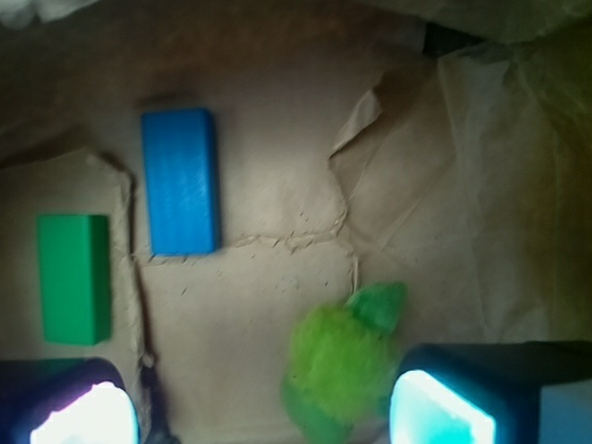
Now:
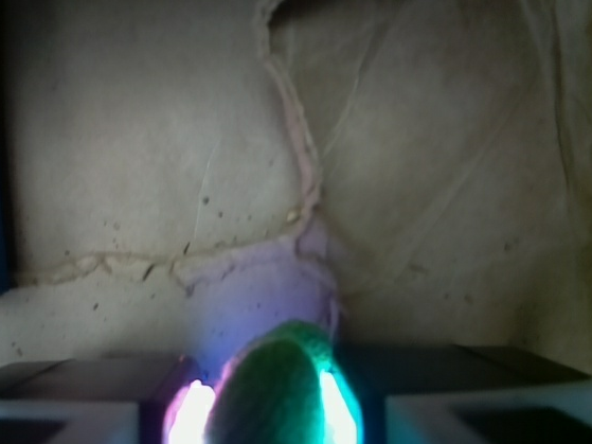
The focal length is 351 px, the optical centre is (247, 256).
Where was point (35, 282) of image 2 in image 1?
[229, 246]
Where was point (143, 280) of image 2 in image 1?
[273, 246]
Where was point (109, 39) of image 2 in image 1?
[262, 145]
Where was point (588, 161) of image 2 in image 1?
[478, 199]
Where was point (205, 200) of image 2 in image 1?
[301, 214]
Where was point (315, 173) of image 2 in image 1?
[347, 204]
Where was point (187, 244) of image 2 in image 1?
[292, 232]
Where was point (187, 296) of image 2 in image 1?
[291, 254]
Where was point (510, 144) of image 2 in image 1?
[438, 192]
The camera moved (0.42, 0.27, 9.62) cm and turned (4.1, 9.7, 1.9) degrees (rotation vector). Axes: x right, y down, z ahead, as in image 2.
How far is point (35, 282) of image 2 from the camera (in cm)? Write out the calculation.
Match in image 1: (229, 246)
Lens distortion: too large to triangulate
Depth by eye ≈ 6.6 cm
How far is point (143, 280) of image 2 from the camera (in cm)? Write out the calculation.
Match in image 1: (273, 246)
Lens distortion: small
Corrected for the turn = (273, 246) rotated by (-4.1, -9.7, -1.9) degrees = (213, 271)
Parallax in x = 213 - 143 = 70 px
Pixels from centre = 213 - 247 = -34 px
Depth = (focal length × move right - pixels from centre × move ahead) / parallax = (351 × 0.42 - (-34) × 9.62) / 70 = (147.42 - (-327.08)) / 70 = 474.5 / 70 = 6.8 cm
